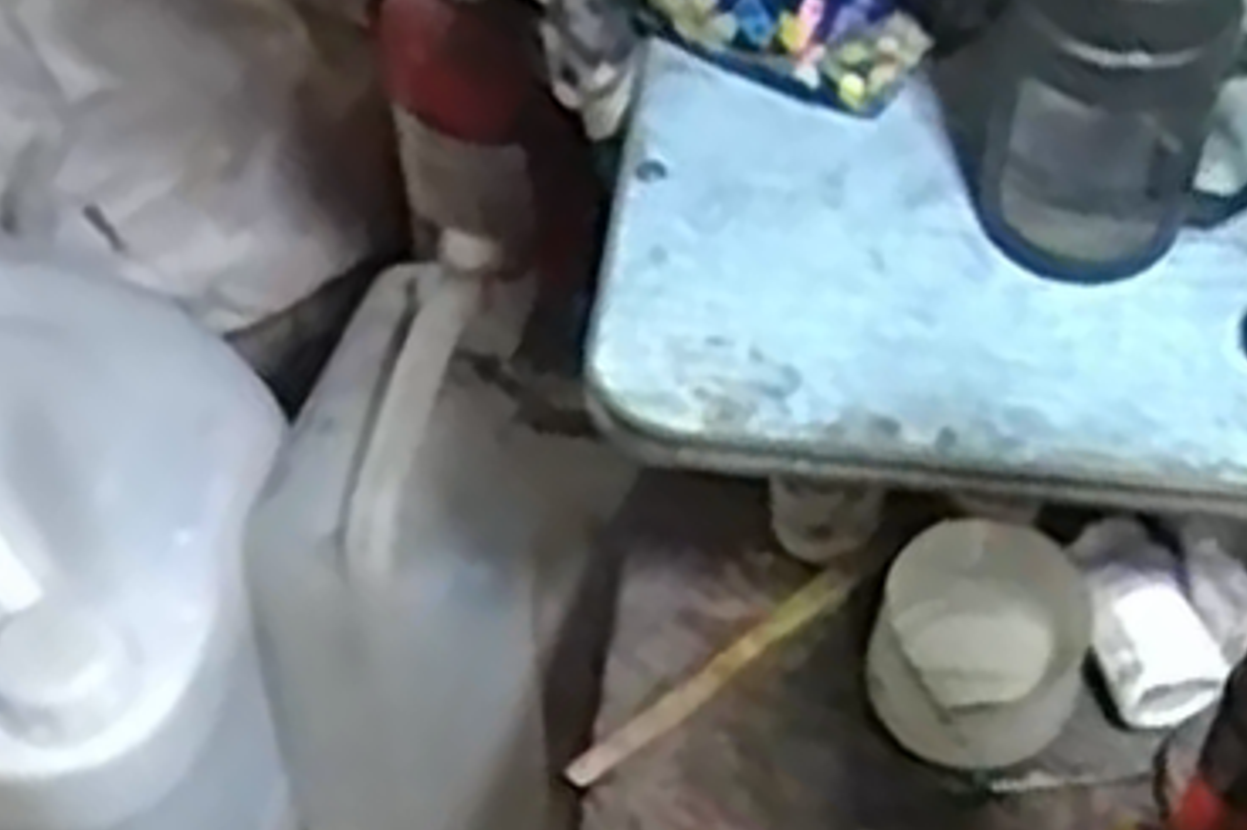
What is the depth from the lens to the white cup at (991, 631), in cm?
92.5
